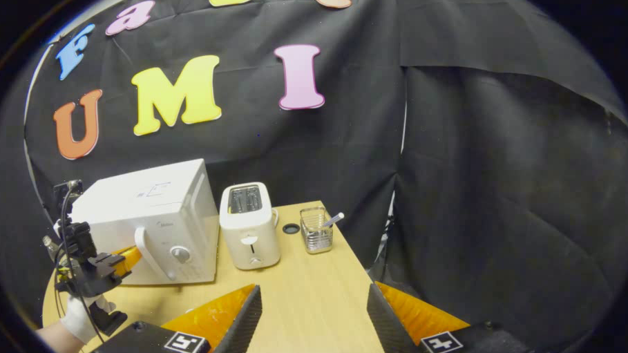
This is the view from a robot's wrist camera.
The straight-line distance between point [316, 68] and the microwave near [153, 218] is 76.2 cm.
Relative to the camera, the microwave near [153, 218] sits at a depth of 31.9 cm.
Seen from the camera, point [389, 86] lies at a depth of 82.7 cm.
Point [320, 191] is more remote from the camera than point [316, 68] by 19.3 cm.
